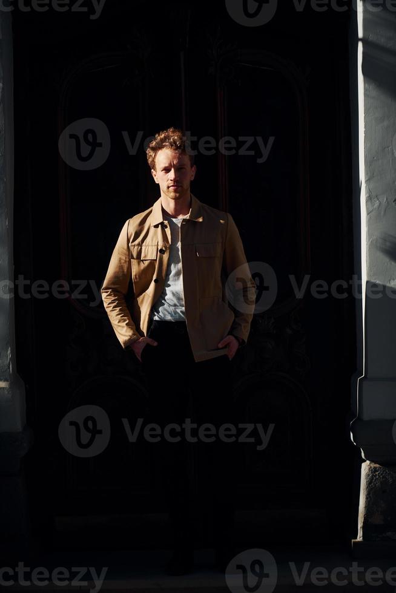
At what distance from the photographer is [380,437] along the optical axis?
8.16 meters

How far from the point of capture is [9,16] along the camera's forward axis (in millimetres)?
8367

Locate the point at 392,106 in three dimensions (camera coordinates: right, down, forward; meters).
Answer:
(0.97, -0.95, 8.11)

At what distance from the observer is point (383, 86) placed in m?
8.12

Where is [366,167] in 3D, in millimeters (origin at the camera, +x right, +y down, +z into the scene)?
(844, -646, 8164)

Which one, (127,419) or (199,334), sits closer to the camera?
(199,334)

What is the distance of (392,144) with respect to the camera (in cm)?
813

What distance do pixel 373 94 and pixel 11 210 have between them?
192 centimetres

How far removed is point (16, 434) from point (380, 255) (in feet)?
6.70

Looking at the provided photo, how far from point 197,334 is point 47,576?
1471 mm

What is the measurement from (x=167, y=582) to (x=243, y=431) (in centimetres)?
137

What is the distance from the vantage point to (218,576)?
310 inches

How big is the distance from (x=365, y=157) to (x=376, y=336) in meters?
0.91

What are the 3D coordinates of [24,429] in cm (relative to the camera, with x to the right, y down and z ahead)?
(-89, 68, 833)

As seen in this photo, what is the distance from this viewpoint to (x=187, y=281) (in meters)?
7.68

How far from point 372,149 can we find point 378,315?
32.9 inches

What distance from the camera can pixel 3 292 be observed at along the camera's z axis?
8195mm

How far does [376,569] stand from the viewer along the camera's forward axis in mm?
8039

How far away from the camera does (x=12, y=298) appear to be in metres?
8.31
